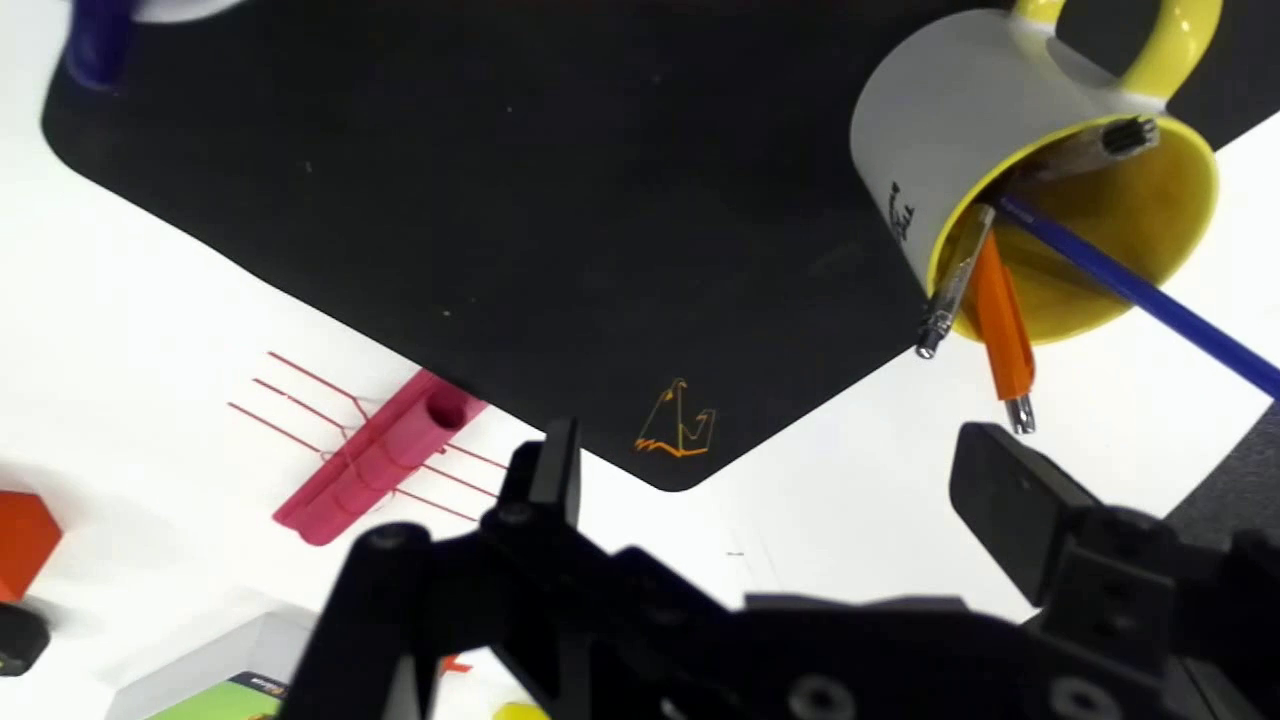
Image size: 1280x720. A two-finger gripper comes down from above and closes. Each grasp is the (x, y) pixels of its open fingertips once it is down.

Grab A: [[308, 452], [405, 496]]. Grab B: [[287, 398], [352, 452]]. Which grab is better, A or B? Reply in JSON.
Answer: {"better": "A", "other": "finger_hits_object"}

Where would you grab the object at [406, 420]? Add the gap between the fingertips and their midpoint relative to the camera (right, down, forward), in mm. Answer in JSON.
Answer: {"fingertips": [[306, 458], [446, 461]], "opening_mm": 83, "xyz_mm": [-152, 61, 412]}

